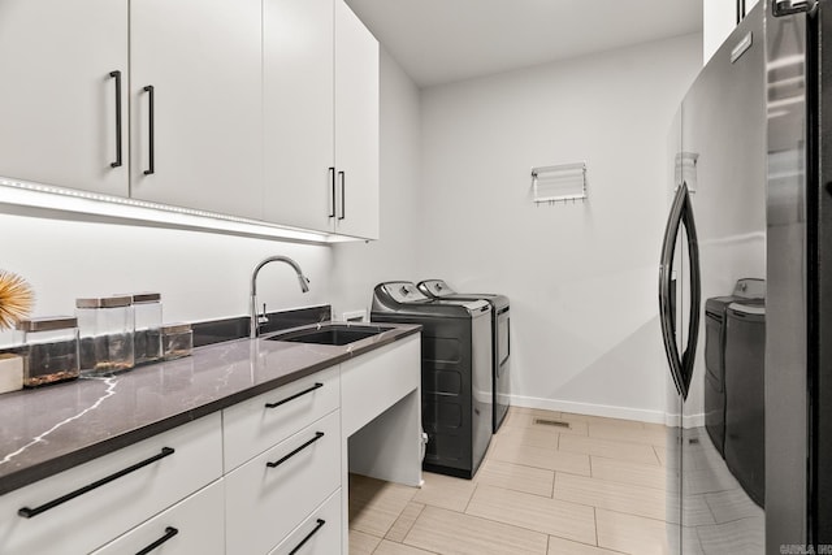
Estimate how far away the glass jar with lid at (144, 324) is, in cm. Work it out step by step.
Opposite edges: (146, 292), (147, 363)
True span: about 22.0 cm
Apparent span = sqrt((147 - 146)^2 + (363 - 292)^2) = 71 px
Focal length: about 400 px
Distance = focal length * true span / apparent span = 400 * 22.0 / 71 = 123.9 cm
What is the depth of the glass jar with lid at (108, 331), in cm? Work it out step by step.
Opposite edges: (104, 296), (104, 375)
True span: about 22.2 cm
Apparent span = 375 - 296 = 79 px
Distance = focal length * true span / apparent span = 400 * 22.2 / 79 = 112.4 cm
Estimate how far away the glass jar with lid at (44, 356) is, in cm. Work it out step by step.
Opposite edges: (49, 317), (49, 384)
True span: about 16.5 cm
Apparent span = 384 - 317 = 67 px
Distance = focal length * true span / apparent span = 400 * 16.5 / 67 = 98.5 cm
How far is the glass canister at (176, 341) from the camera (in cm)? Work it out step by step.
Opposite edges: (176, 324), (176, 359)
True span: about 11.5 cm
Apparent span = 359 - 324 = 35 px
Distance = focal length * true span / apparent span = 400 * 11.5 / 35 = 131.4 cm
